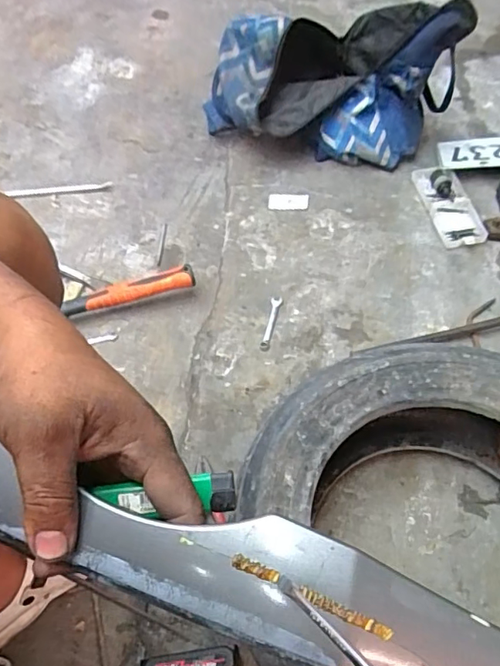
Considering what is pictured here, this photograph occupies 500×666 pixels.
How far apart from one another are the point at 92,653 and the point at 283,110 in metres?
1.09

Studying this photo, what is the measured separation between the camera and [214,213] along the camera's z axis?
117.5cm

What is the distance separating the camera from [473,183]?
1220 millimetres

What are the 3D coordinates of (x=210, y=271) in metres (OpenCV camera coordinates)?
(-0.074, -0.106, 1.076)

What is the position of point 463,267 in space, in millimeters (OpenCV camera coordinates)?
(425, -120, 1067)

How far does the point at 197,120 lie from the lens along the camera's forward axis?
1349mm

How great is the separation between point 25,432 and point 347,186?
1.07 meters

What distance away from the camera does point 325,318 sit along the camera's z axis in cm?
98.0

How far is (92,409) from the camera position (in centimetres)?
26.3

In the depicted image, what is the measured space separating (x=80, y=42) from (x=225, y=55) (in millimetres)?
511

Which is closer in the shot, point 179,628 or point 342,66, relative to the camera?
point 179,628

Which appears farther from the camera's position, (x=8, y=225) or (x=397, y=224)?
(x=397, y=224)

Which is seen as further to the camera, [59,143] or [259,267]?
[59,143]

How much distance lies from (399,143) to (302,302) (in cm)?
46.5

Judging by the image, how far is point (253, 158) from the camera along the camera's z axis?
1293mm

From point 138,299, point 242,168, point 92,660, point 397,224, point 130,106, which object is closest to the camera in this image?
point 92,660

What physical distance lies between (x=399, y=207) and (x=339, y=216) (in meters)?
0.13

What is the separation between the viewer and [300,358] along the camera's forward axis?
36.99 inches

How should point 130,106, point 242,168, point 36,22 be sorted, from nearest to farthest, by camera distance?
point 242,168 < point 130,106 < point 36,22

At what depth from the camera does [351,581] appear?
0.754 feet

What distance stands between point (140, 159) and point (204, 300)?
0.43m

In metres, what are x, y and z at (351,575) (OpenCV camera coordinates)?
(0.049, 0.117, 0.231)

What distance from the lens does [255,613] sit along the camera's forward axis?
9.06 inches
